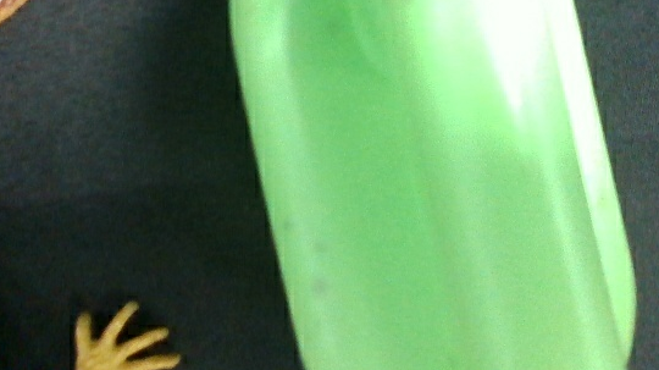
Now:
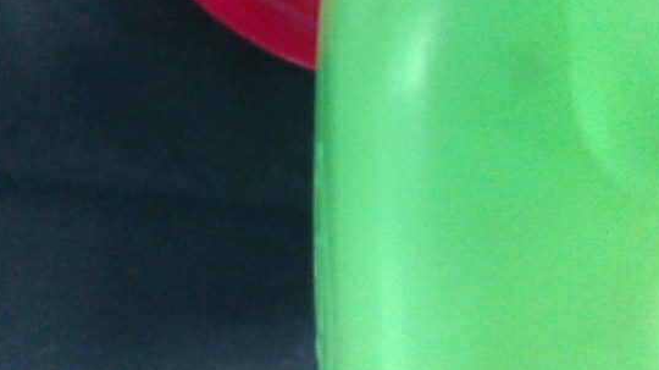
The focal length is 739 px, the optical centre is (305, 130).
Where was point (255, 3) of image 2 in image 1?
out of view
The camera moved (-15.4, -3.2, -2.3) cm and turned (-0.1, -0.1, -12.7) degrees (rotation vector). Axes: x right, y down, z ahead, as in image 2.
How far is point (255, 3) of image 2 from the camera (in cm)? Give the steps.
Match in image 1: out of view, so can't triangulate
Depth by eye ≈ 22.1 cm
